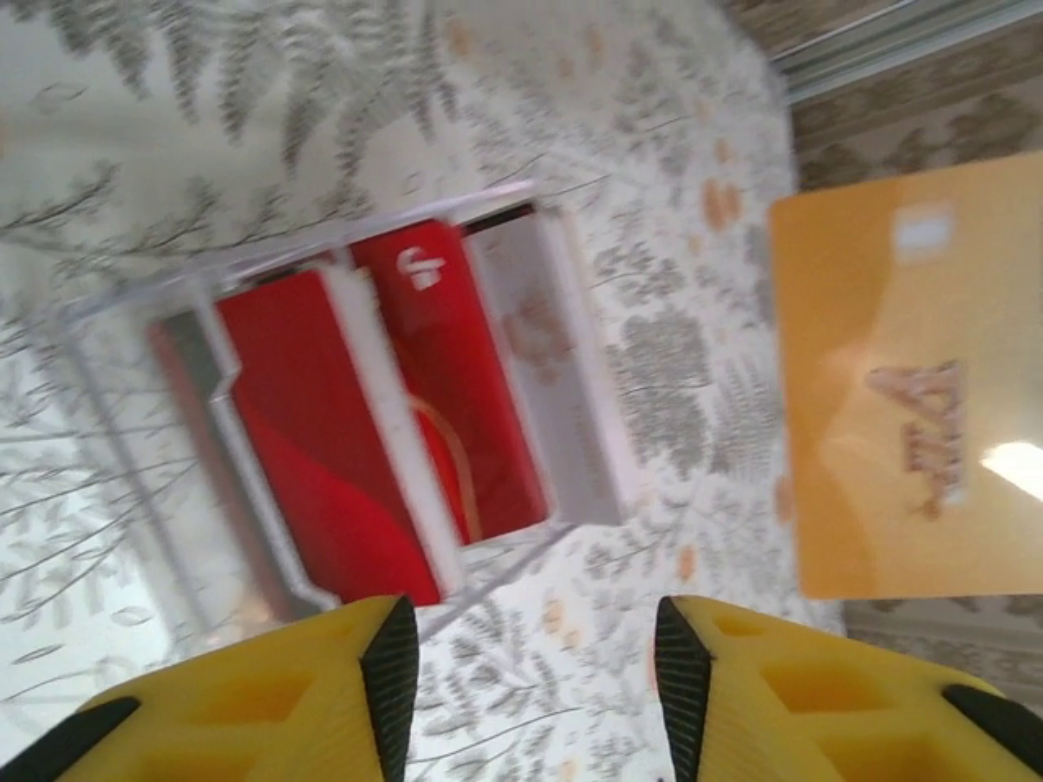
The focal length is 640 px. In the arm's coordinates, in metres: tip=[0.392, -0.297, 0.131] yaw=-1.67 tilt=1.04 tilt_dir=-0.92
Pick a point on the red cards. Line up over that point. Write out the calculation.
Red cards: at (328, 424)
Where the gripper would land: (201, 578)
Gap right in the image ≈ 0.006 m
Gap up in the image ≈ 0.036 m
Image right, in the arm's axes = (cos(yaw), sin(yaw)) = (cos(-1.67), sin(-1.67)) = (-0.099, -0.995)
Image up, in the arm's axes = (-sin(yaw), cos(yaw)) = (0.995, -0.099)
Move = gap right · image right + gap up · image up = 0.006 · (-0.099, -0.995) + 0.036 · (0.995, -0.099) = (0.035, -0.010) m
Goal = tip + move = (0.392, -0.297) + (0.035, -0.010) = (0.427, -0.307) m
Length of the move = √(0.035² + (-0.010)²) = 0.036 m
Lined up to begin with (within 0.02 m)? 0.036 ≥ 0.02, so no
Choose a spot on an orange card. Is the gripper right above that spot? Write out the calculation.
Orange card: at (905, 377)
Where the gripper would land: (201, 578)
Gap right in the image ≈ 0.062 m
Gap up in the image ≈ 0.040 m
Image right, in the arm's axes = (cos(yaw), sin(yaw)) = (cos(-1.67), sin(-1.67)) = (-0.099, -0.995)
Image up, in the arm's axes = (-sin(yaw), cos(yaw)) = (0.995, -0.099)
Move = gap right · image right + gap up · image up = 0.062 · (-0.099, -0.995) + 0.040 · (0.995, -0.099) = (0.034, -0.066) m
Goal = tip + move = (0.392, -0.297) + (0.034, -0.066) = (0.426, -0.363) m
Length of the move = √(0.034² + (-0.066)²) = 0.074 m
Lined up (within 0.02 m)? 0.074 ≥ 0.02, so no
